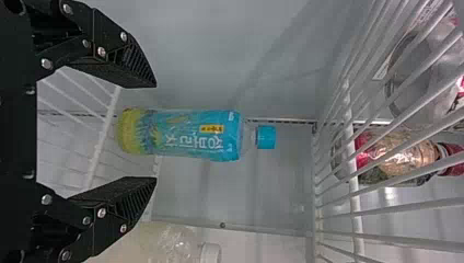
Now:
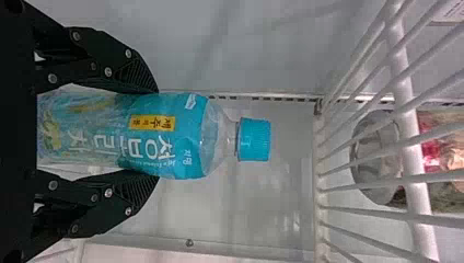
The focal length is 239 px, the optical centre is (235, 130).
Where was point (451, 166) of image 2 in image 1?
[375, 156]
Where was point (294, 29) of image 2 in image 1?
[295, 81]
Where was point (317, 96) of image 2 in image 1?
[313, 121]
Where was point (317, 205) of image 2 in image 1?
[314, 195]
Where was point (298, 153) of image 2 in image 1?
[301, 161]
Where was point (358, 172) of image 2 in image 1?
[333, 164]
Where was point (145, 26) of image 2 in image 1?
[208, 79]
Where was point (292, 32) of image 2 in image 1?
[294, 83]
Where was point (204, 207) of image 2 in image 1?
[233, 199]
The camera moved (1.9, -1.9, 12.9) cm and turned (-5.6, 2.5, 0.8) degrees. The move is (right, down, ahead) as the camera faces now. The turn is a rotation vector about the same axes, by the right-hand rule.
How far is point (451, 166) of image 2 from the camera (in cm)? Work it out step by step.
Same point in image 1: (375, 156)
Lens distortion: small
Corrected for the turn = (375, 156) rotated by (5.6, -2.5, -0.8) degrees = (361, 130)
Disparity in x = 361 − 451 = -90 px
Pixels from centre = 361 − 235 = 126 px
Depth = (focal length × move right − pixels from centre × move ahead) / disparity = (239 × 1.9 − 126 × 12.9) / (-90) = (454.1 − 1625.4) / (-90) = -1171.3 / (-90) = 13.0 cm
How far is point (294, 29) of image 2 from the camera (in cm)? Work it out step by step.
Same point in image 1: (295, 81)
Lens distortion: small
Corrected for the turn = (295, 81) rotated by (5.6, -2.5, -0.8) degrees = (285, 56)
Disparity in y = 56 − 29 = 27 px
Pixels from centre = 56 − 130 = -74 px
Depth = (focal length × move down − pixels from centre × move ahead) / disparity = (239 × (-1.9) − (-74) × 12.9) / 27 = (-454.1 − (-954.6)) / 27 = 500.5 / 27 = 18.5 cm
